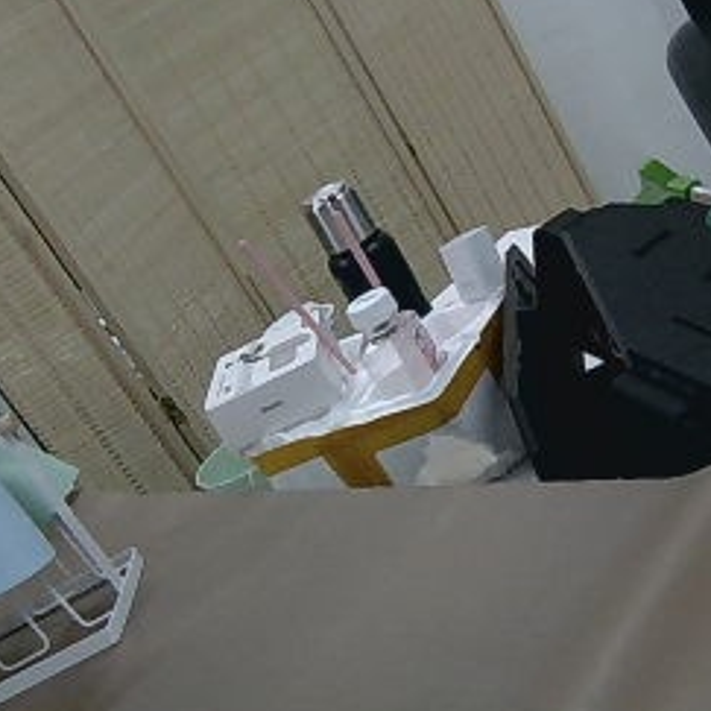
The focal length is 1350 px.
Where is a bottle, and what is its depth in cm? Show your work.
Position in the image: (402, 355)
Endpoints: (364, 292), (418, 386)
Apparent span = √((418 − 364)² + (386 − 292)²) = 108 px
Real span ≈ 9.1 cm
Depth = focal length × real span / apparent span = 1350 × 9.1 / 108 = 113.8 cm
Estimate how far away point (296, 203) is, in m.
2.262
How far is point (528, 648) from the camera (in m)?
0.728
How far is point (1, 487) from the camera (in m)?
0.987
